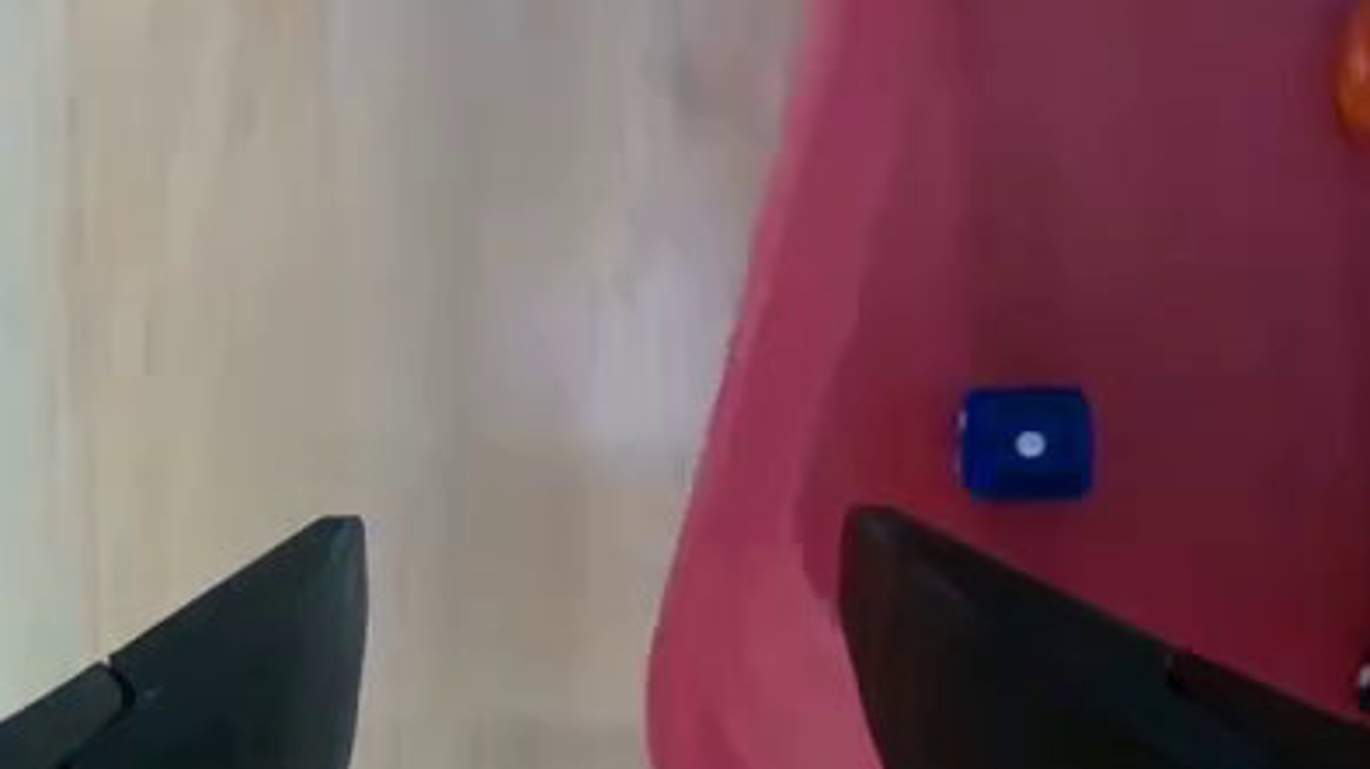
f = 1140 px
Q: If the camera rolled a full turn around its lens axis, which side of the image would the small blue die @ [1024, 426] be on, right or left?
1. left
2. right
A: 2
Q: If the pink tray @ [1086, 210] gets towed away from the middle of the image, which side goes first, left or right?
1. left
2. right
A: 2
